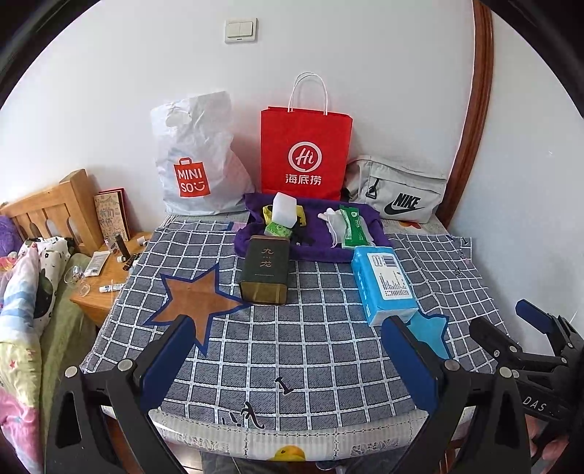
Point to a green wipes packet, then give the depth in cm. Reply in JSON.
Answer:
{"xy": [353, 226], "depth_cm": 51.3}

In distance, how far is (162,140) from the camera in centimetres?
41.6

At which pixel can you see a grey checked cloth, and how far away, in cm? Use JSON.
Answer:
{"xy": [310, 350], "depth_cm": 33.3}

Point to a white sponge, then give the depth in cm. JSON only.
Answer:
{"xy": [284, 212], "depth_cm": 48.6}

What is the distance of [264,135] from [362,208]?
33.2 centimetres

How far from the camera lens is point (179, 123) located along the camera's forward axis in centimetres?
37.9

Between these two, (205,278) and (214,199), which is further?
(214,199)

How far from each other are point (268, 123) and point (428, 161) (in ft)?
1.919

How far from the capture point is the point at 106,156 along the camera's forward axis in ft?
1.869

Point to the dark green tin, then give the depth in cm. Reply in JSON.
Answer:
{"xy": [265, 269], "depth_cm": 37.3}

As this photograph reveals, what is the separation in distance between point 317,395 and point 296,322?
13.2 cm

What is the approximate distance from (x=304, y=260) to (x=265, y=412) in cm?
31.2

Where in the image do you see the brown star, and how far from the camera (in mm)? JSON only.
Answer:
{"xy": [195, 301], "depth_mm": 381}

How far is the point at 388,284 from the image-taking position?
1.218ft

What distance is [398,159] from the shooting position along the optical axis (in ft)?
2.148

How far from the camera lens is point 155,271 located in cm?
41.6

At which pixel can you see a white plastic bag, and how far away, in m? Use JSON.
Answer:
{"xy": [199, 157], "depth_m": 0.438}

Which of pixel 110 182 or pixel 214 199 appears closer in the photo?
pixel 214 199

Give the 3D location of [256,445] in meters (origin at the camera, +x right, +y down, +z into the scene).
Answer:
(-0.043, 0.257, 0.217)

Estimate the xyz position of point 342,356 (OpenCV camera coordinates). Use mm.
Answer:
(87, 163, 325)

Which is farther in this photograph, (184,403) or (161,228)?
(161,228)

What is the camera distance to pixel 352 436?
0.229 meters

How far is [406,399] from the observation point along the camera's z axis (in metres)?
0.262
